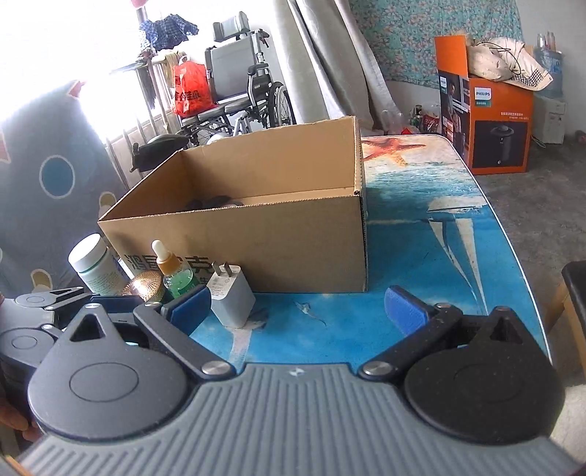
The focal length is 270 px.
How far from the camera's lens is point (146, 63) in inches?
58.67

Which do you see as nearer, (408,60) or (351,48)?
(351,48)

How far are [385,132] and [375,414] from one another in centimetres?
167.1

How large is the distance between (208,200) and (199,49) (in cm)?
193.8

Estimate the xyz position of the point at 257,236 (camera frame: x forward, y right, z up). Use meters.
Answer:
(0.238, -0.035, -0.011)

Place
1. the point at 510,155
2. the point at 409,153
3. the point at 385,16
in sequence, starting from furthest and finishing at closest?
the point at 385,16
the point at 510,155
the point at 409,153

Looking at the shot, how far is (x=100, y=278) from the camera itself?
251mm

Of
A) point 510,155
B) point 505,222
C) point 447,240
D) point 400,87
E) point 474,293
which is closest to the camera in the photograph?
point 474,293

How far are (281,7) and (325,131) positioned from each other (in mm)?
1113

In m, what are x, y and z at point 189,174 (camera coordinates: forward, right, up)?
(0.471, -0.199, 0.090)

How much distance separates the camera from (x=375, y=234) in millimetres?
334

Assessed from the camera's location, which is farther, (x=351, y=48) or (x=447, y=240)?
(x=351, y=48)

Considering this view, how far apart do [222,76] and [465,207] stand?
1848 mm

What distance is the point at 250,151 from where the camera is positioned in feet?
1.407

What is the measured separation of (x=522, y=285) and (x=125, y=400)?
0.324 m

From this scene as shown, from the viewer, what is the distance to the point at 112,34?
1.315 m

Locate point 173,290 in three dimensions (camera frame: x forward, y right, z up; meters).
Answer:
(0.252, -0.125, -0.068)

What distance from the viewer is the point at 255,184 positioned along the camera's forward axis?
0.459 m

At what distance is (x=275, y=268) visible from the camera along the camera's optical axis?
10.26 inches

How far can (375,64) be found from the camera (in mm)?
1187

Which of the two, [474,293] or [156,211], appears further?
[156,211]

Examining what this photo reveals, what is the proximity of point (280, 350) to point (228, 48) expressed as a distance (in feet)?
6.490

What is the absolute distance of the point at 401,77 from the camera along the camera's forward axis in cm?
168.4
